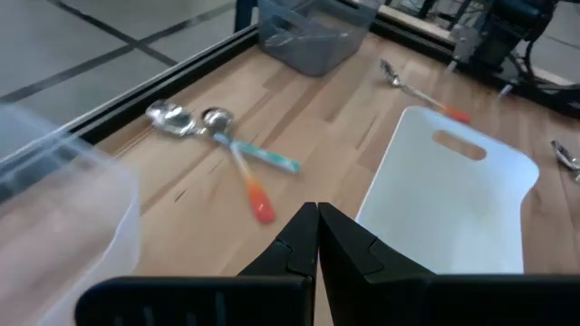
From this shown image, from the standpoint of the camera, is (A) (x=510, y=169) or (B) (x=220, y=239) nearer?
(B) (x=220, y=239)

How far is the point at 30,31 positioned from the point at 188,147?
2.213m

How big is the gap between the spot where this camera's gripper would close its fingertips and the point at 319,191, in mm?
206

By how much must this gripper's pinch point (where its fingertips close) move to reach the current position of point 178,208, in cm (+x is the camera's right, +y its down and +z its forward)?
(-11.4, 2.0, 15.9)

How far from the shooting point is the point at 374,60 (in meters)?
0.533

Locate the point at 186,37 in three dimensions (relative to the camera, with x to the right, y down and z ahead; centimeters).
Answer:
(-75.0, -90.9, 207.0)

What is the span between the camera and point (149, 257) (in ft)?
0.774

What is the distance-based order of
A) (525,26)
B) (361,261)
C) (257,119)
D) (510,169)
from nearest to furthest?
(361,261), (510,169), (257,119), (525,26)

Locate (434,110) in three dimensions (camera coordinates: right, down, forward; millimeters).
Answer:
(227, -89, 465)

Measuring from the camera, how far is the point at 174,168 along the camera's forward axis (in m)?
0.295

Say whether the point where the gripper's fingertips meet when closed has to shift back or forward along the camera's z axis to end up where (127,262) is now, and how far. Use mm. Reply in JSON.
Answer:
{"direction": "forward", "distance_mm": 117}

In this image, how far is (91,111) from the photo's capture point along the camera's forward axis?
300mm

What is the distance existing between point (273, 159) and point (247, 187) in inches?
1.70

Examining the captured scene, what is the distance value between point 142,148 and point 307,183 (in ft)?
0.578

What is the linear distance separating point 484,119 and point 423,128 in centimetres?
25.1

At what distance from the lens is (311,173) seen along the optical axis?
1.080 feet

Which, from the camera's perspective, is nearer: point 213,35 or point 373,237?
point 373,237

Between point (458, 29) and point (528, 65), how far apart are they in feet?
0.550

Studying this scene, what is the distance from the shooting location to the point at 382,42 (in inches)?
23.16

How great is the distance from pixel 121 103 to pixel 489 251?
1.360 ft

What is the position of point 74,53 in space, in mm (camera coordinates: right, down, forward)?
(-1288, -663, 1721)

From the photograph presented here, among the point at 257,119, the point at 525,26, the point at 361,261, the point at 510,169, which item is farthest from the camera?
the point at 525,26

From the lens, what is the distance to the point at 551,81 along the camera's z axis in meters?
0.581

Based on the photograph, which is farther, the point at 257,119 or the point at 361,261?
the point at 257,119

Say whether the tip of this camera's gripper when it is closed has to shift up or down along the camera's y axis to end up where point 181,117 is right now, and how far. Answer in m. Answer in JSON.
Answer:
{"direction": "up", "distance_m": 0.073}

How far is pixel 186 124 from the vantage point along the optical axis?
0.325m

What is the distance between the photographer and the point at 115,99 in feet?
1.036
